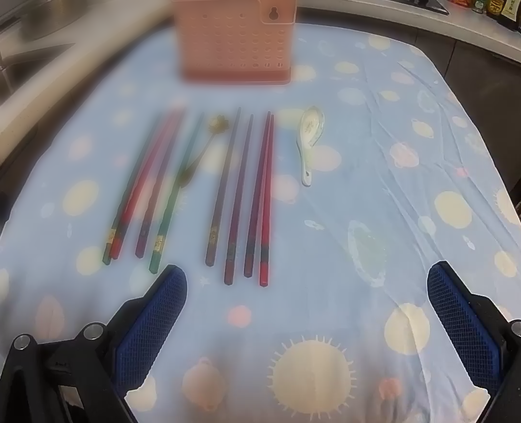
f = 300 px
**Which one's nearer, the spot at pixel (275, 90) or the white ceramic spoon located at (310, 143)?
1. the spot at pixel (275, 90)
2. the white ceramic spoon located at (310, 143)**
2. the white ceramic spoon located at (310, 143)

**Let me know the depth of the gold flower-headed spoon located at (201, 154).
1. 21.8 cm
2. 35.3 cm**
2. 35.3 cm

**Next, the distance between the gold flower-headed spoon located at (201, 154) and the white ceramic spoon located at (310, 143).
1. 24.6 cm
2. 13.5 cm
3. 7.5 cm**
2. 13.5 cm

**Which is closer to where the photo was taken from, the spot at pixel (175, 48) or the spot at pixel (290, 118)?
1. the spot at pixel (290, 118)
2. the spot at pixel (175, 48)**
1. the spot at pixel (290, 118)

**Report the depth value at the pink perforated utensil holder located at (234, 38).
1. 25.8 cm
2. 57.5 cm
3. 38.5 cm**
3. 38.5 cm

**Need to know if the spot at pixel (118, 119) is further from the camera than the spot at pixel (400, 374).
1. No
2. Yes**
2. Yes

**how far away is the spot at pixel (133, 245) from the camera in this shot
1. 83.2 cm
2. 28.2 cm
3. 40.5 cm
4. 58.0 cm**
2. 28.2 cm

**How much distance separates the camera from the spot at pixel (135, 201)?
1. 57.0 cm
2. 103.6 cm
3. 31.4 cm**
3. 31.4 cm

